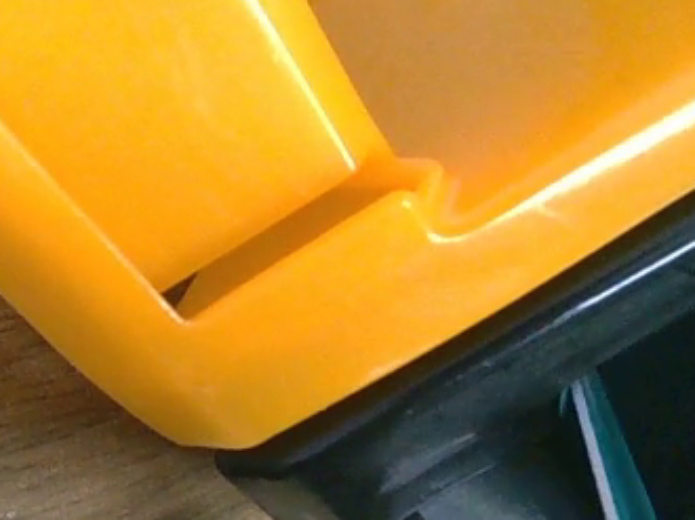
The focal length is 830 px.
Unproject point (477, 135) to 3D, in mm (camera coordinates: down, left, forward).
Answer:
(-9, -10, 65)

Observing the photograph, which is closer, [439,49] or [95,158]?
[95,158]

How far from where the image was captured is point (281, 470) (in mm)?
69

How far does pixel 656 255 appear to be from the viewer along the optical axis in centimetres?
6.5

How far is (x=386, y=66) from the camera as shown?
7.7 cm

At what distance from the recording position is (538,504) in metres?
0.090

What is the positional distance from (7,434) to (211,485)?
0.032 m

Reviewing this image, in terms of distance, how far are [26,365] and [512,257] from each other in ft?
0.174

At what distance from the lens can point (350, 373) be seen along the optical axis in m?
0.064

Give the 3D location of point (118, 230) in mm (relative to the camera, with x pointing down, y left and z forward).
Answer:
(-2, 16, 57)

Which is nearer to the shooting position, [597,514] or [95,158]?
[95,158]

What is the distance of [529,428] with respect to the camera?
0.073 meters

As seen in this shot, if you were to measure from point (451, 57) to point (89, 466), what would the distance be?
58 millimetres

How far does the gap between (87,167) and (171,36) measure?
0.010 m

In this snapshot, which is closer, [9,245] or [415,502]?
[9,245]

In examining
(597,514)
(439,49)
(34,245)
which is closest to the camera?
(34,245)

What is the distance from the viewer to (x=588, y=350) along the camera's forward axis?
0.225 ft

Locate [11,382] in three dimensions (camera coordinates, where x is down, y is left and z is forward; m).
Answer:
(0.013, 0.036, 0.084)

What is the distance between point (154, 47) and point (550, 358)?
0.039 m

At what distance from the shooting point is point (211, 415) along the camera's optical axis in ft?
0.207

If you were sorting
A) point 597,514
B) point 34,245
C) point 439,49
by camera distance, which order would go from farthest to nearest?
point 597,514 > point 439,49 > point 34,245

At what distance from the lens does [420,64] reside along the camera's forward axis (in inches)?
2.95

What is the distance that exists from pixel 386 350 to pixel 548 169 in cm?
1.7
